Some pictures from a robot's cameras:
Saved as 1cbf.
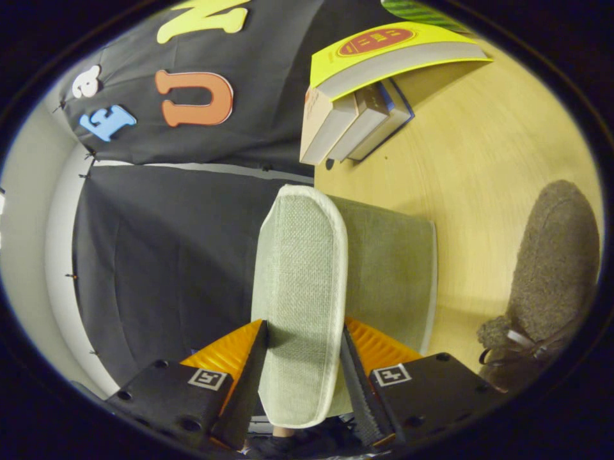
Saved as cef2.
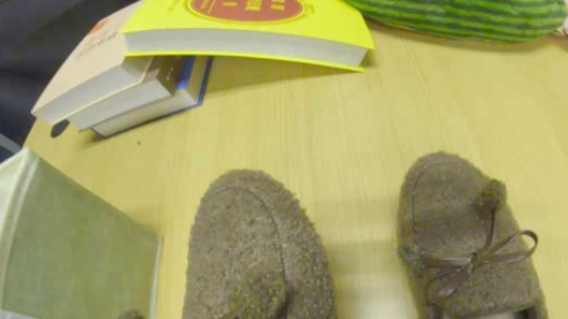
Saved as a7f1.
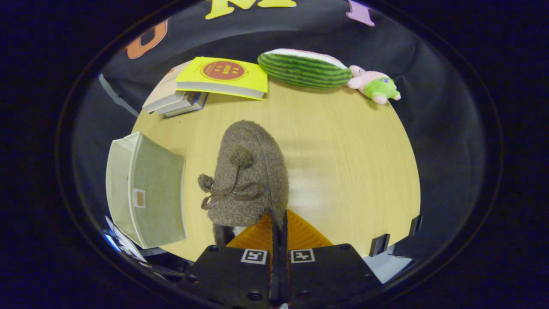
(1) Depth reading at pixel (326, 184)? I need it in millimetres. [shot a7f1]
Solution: 320 millimeters
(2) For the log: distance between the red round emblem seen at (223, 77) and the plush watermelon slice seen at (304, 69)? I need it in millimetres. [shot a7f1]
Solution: 229 millimeters
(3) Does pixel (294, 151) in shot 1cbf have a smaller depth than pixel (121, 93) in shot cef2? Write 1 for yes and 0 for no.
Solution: 0
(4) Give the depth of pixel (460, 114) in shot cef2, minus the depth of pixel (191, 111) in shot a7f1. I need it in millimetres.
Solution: -52 millimeters
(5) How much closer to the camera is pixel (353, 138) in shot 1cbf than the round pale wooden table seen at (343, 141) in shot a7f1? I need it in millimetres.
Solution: 46 millimeters
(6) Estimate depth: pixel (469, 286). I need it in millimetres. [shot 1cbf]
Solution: 156 millimeters
